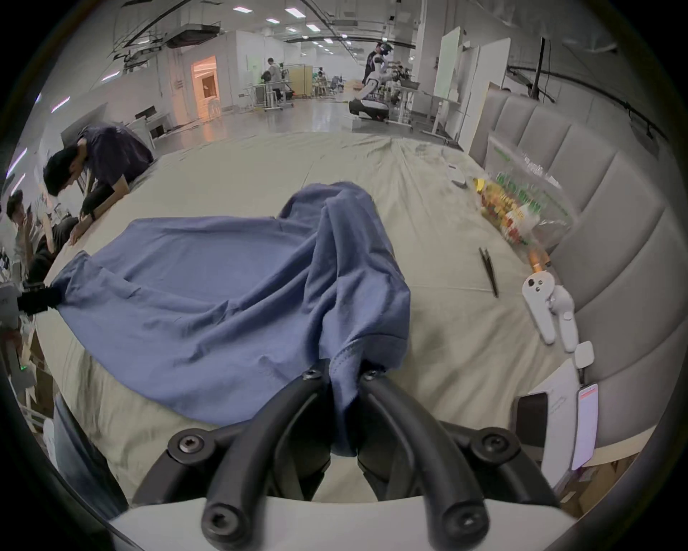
Which is the more faraway one, the point at x=421, y=179 or the point at x=420, y=395? The point at x=421, y=179.
Estimate the distance between the camera and the point at x=413, y=387. Answer in cm. 19.7 centimeters.
Does the point at x=472, y=299 fall at a range of less than 50 centimeters from the camera? Write 1 for yes and 0 for no. 1
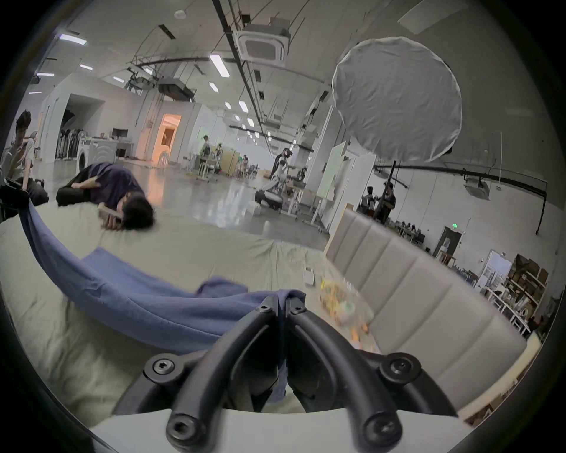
Which is the more faraway one, the point at x=261, y=156 or the point at x=409, y=291? The point at x=261, y=156.
Estimate the distance between the camera and the point at x=207, y=113. Answer in cm. 570.6 centimeters.
Does the point at x=388, y=309 fall at a range of less than 90 centimeters from the camera? Write 1 for yes and 0 for no. 1
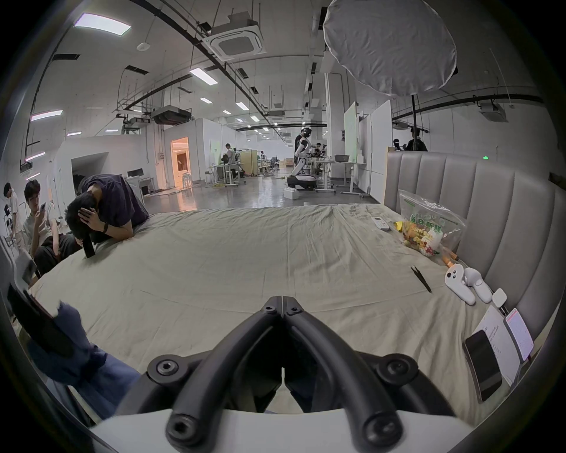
Which is the more faraway one, the point at x=238, y=137 or the point at x=344, y=212? The point at x=238, y=137.
Estimate the distance between the camera and the point at x=178, y=338. Answer in cm. 23.0 centimeters.
Does the point at x=396, y=244 fall at a range of less than 110 centimeters from the camera? Write 1 for yes and 0 for no. 1
